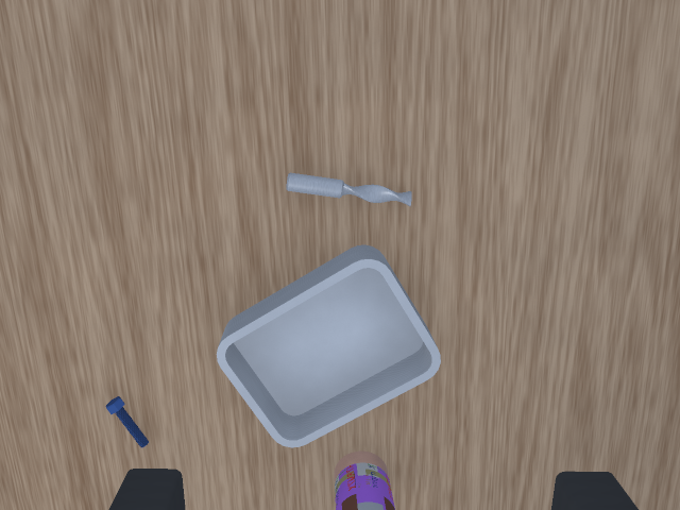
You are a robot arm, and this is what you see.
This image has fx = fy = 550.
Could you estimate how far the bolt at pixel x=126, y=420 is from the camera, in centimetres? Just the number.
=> 42.6
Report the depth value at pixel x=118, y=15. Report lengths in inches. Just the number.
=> 13.8
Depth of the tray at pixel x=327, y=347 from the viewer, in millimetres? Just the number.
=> 422
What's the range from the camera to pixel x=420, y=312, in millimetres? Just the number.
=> 421
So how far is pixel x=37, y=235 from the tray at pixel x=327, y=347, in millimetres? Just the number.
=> 231
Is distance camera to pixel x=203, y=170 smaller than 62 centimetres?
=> yes
